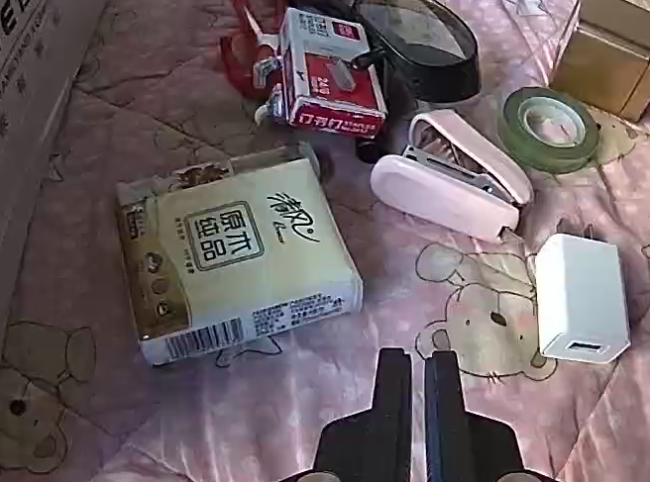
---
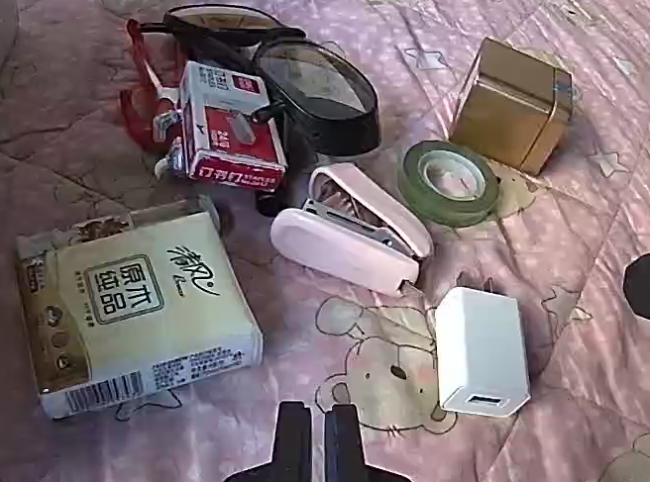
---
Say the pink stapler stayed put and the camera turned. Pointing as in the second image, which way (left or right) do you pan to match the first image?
left
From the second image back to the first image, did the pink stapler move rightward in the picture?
yes
